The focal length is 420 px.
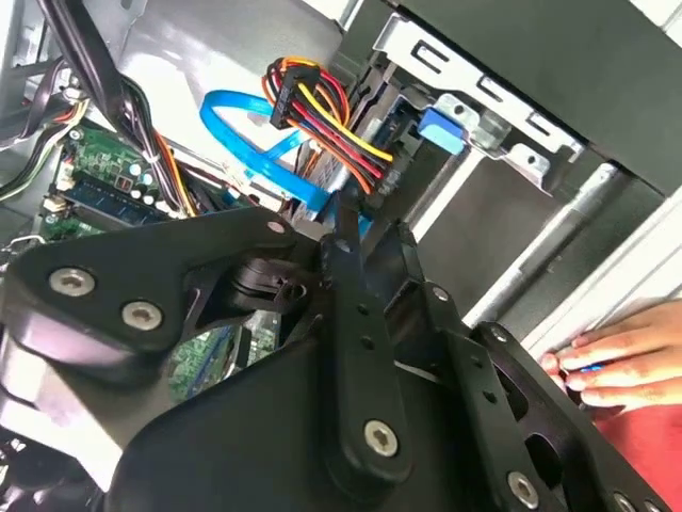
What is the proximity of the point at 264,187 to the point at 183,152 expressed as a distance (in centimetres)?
8.3

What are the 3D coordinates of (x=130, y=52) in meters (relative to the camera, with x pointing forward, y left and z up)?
(0.277, 0.139, 0.133)

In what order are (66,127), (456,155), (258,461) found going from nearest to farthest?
(258,461) < (456,155) < (66,127)

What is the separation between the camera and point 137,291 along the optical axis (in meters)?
0.07

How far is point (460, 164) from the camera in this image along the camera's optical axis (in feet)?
0.54

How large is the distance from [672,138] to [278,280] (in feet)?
0.47

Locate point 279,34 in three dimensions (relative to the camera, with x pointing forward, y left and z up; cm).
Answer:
(27.7, 3.9, 14.4)

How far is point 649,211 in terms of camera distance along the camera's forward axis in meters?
0.16

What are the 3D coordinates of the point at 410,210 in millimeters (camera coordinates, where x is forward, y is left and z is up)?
(175, -30, 17)

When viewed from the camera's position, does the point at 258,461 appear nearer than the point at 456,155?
Yes

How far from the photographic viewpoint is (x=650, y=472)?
1.841 feet

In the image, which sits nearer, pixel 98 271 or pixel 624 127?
pixel 98 271

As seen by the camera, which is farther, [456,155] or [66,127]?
[66,127]

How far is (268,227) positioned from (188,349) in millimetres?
314

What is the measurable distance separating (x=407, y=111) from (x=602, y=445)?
0.12m

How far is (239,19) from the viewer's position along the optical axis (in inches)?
10.68

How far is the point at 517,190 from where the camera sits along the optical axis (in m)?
0.22

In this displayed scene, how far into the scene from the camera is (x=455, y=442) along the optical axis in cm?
8.0

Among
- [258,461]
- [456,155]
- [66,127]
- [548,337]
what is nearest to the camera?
[258,461]

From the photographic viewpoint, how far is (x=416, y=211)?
0.18m

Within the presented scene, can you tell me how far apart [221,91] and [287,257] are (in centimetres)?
9.5

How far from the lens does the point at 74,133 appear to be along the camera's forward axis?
282 mm

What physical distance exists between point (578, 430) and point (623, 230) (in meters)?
0.10
